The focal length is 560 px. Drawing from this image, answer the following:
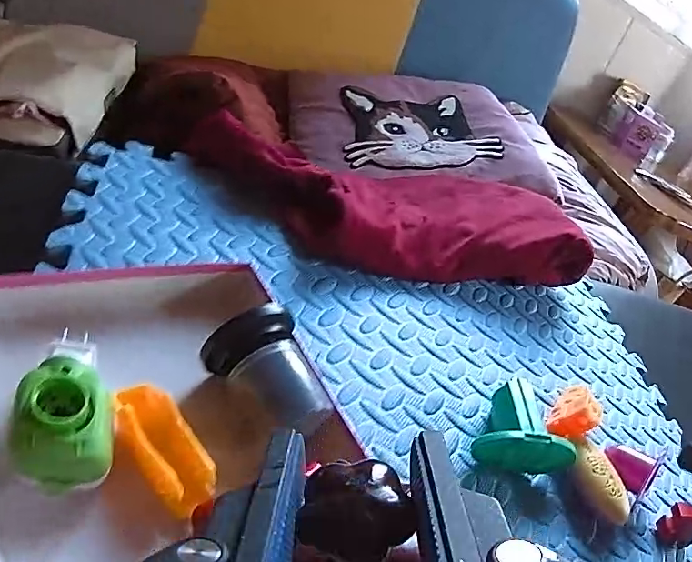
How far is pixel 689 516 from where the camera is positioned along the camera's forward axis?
12.84 inches

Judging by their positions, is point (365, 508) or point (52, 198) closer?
point (365, 508)

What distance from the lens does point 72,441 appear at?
215mm

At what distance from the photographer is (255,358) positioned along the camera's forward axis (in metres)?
0.288

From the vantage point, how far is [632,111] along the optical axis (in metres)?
1.377

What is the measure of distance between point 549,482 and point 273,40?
862 mm

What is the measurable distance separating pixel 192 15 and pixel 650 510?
973 millimetres

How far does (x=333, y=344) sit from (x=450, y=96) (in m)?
0.689

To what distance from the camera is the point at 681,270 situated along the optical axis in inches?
48.46

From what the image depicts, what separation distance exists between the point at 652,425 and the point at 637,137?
120.0 cm

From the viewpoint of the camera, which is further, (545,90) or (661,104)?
(661,104)

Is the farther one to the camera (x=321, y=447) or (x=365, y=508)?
(x=321, y=447)

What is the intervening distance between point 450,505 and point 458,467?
26.7 centimetres

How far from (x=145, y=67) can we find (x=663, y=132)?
1.405m

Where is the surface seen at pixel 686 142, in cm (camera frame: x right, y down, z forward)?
(113.1, -47.3, 157.9)

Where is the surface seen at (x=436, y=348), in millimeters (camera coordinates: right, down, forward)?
(69, 52, 423)

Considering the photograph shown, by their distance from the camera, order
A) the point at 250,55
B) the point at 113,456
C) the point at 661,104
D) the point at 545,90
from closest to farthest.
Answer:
the point at 113,456 < the point at 250,55 < the point at 545,90 < the point at 661,104

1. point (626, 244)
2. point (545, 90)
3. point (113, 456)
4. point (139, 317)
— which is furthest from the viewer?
point (545, 90)

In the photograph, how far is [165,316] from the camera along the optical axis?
34.0 cm

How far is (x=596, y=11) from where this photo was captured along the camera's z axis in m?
1.320

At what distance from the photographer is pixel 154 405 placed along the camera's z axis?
0.851ft

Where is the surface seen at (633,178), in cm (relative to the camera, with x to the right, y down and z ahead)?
(67.6, -24.6, 118.1)

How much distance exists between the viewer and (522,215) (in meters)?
0.548
